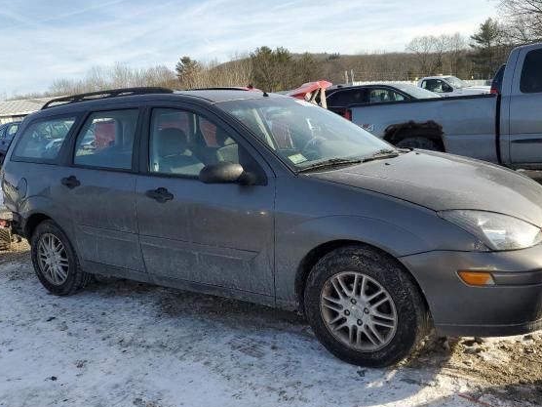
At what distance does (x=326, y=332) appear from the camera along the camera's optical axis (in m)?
3.18

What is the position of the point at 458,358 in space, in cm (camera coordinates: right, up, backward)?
(112, -93, -312)

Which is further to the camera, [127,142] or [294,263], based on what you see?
[127,142]

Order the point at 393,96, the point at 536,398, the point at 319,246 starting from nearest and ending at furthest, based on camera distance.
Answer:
the point at 536,398, the point at 319,246, the point at 393,96

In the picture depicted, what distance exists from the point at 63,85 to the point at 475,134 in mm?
77460

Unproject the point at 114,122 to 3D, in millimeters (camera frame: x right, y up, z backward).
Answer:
(-1274, 660, -4319)

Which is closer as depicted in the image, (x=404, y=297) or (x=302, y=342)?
(x=404, y=297)

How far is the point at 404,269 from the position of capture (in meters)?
2.88

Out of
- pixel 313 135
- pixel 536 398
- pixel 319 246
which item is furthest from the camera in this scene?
pixel 313 135

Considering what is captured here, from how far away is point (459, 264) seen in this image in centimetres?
269

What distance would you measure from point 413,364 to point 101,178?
2.75 m

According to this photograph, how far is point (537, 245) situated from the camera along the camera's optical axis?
109 inches

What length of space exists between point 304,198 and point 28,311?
2.83 metres

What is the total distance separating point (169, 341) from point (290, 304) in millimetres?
973

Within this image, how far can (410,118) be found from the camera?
24.7 feet

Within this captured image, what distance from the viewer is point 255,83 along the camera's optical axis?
1730 inches

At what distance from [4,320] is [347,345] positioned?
2.97 m

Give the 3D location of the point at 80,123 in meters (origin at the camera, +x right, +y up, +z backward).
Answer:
(-1.65, 0.70, -4.61)

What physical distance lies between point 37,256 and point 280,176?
9.40ft

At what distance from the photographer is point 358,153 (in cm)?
379

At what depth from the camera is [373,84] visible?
12.6m

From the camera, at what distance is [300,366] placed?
3210 mm

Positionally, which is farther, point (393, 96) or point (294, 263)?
point (393, 96)
